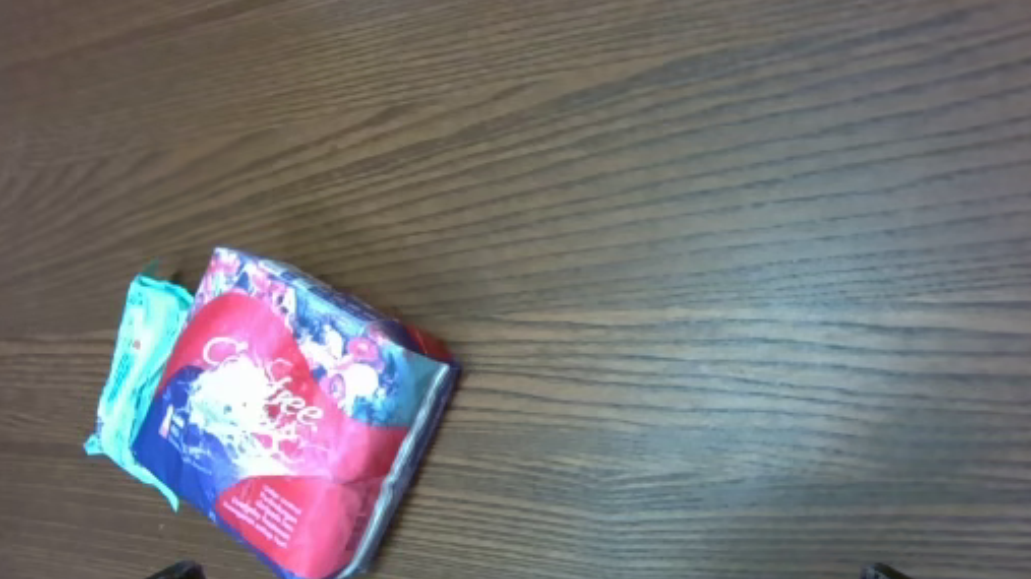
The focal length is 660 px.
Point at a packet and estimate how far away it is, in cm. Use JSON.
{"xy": [304, 384], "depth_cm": 29.0}
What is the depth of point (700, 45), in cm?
30.7
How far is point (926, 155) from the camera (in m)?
0.268
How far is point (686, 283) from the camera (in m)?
0.296
